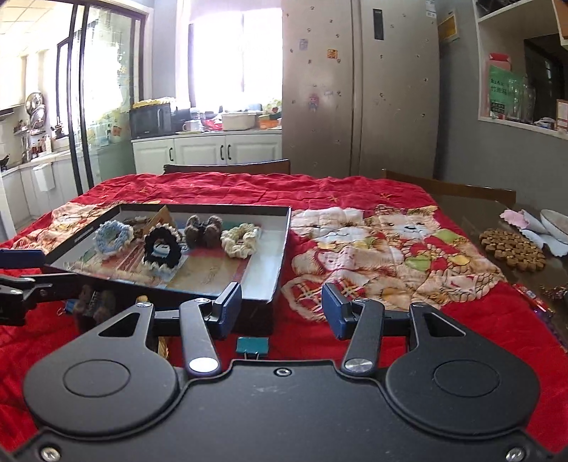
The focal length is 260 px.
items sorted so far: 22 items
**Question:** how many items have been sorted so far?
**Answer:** 22 items

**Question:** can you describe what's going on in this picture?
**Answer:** a dark gripper is reaching over a table with a red patterned cloth, where a shallow open box holds several fluffy rings. behind it is a kitchen with white cabinets, a big fridge and a bright window.

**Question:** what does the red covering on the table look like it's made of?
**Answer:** it looks like it's made of fabric.

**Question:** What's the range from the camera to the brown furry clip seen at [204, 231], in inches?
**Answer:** About 14 inches

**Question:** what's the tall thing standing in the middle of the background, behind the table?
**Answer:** a fridge with steel-coloured doors

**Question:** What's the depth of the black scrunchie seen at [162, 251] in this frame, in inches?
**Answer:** About 12 inches

